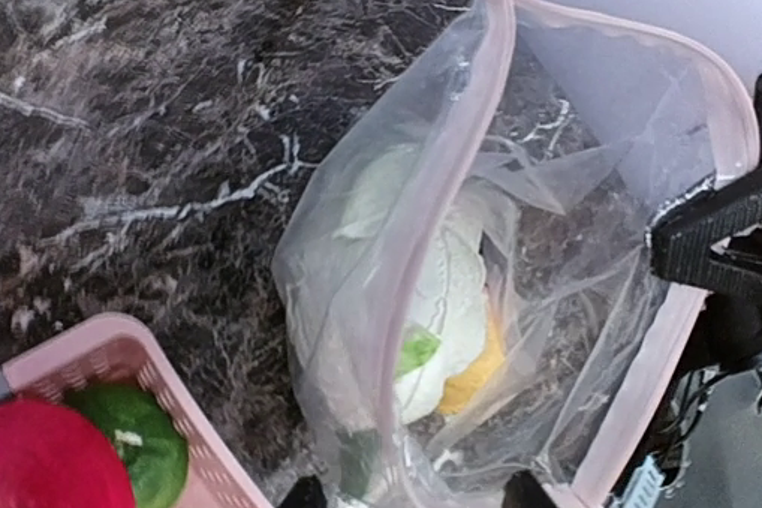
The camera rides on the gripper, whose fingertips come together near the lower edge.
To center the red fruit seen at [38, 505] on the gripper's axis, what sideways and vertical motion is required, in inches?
left 4.7 inches, then down 1.7 inches
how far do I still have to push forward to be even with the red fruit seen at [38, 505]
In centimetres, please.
0.9 centimetres
